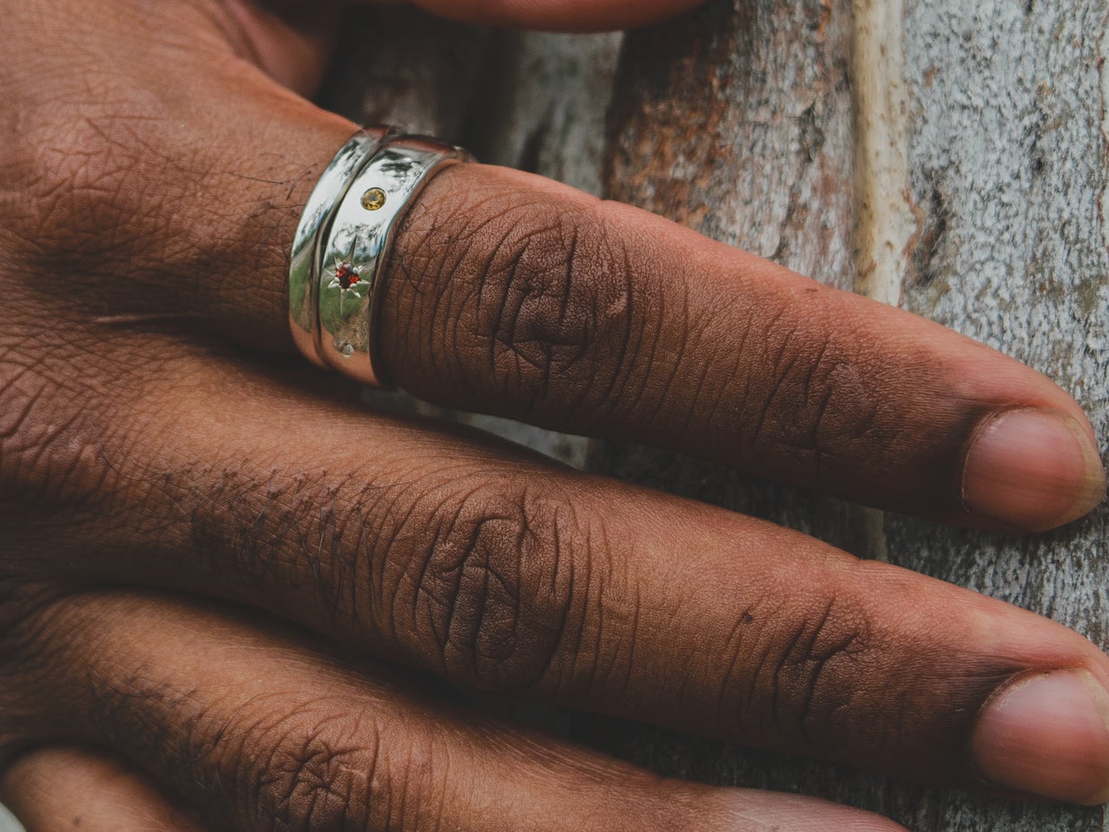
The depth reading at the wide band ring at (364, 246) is 186 millimeters.
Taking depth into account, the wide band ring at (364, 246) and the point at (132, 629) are 47 millimeters apart.
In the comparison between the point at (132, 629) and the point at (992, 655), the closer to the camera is the point at (992, 655).
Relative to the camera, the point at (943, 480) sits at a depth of 174 millimeters.
